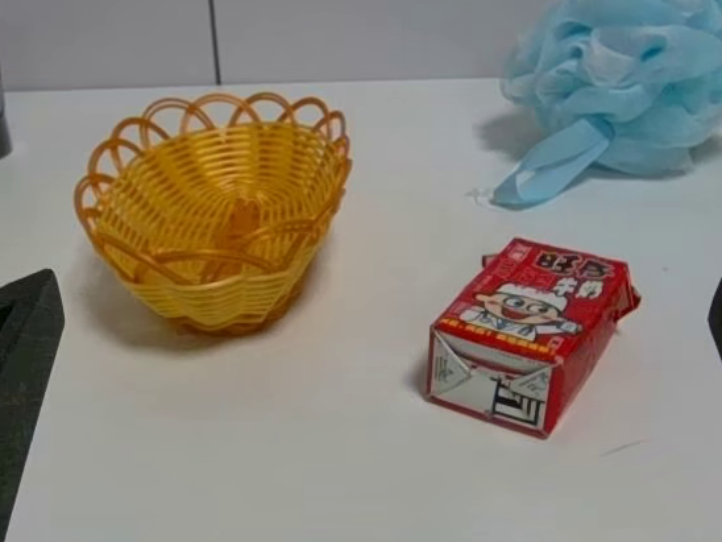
The point at <219, 147> is how far from the camera? Answer in cm. Tell me briefly.
43.2 cm or so.

The point at <704, 503> is how far from the camera? Answer in cm. Tell me briefly.
27.6 cm or so.

The point at <4, 277> is how far from the camera? Answer in cm. Tell me briefly.
40.9 cm or so.

The point at <572, 28> is how far from the camera? Answer in cm. Tell me briefly.
46.9 cm or so.

The point at <91, 410> is how far from the camera? Answer in cm. Tell me briefly.
31.7 cm or so.

The point at <564, 470> is how far from the camera? Answer in cm. Tell me briefly.
28.9 cm or so.

How far off is the point at <58, 99> from whoever took this picture? Answer in cm. Tell me briefly.
63.6 cm from the camera.

